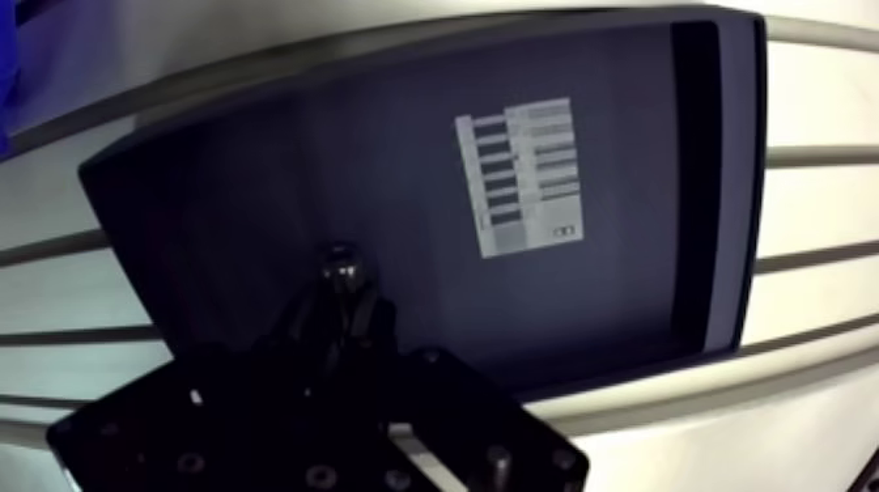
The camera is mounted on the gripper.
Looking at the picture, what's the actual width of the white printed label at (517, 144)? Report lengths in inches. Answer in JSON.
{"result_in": 1.4}
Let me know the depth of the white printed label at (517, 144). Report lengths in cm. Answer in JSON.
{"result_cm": 15.1}
